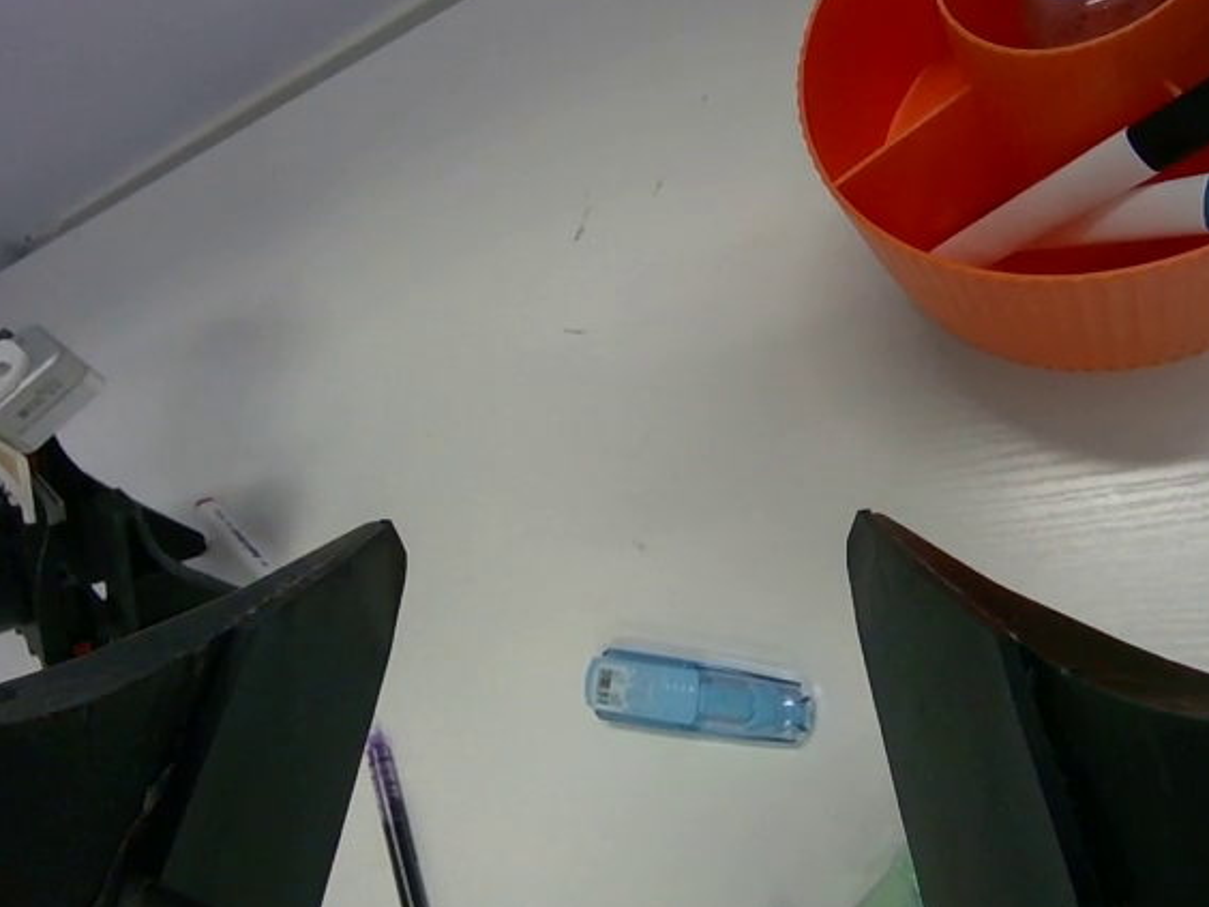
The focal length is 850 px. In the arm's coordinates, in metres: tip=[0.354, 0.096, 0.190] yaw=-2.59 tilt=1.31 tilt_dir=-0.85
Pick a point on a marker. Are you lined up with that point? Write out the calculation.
Marker: pixel (1203, 114)
Going straight down, the gripper lands at: (895, 643)
Error right in the image ≈ 0.107 m
Error up in the image ≈ 0.086 m
Image right, in the arm's axes = (cos(yaw), sin(yaw)) = (cos(-2.59), sin(-2.59)) = (-0.852, -0.524)
Image up, in the arm's axes = (-sin(yaw), cos(yaw)) = (0.524, -0.852)
Move = error right × image right + error up × image up = 0.107 × (-0.852, -0.524) + 0.086 × (0.524, -0.852) = (-0.046, -0.129) m
New position = tip + move = (0.354, 0.096) + (-0.046, -0.129) = (0.308, -0.033) m
Length of the move = √((-0.046)² + (-0.129)²) = 0.137 m
Lined up (within 0.02 m)? 0.137 ≥ 0.02, so no
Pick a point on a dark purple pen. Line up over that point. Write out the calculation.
Dark purple pen: pixel (404, 843)
Going straight down, the gripper lands at: (895, 643)
Error right in the image ≈ -0.216 m
Error up in the image ≈ -0.067 m
Image right, in the arm's axes = (cos(yaw), sin(yaw)) = (cos(-2.59), sin(-2.59)) = (-0.852, -0.524)
Image up, in the arm's axes = (-sin(yaw), cos(yaw)) = (0.524, -0.852)
Move = error right × image right + error up × image up = -0.216 × (-0.852, -0.524) + (-0.067) × (0.524, -0.852) = (0.149, 0.170) m
New position = tip + move = (0.354, 0.096) + (0.149, 0.170) = (0.503, 0.266) m
Length of the move = √(0.149² + 0.170²) = 0.226 m
Lined up before the move (within 0.02 m)? 0.226 ≥ 0.02, so no
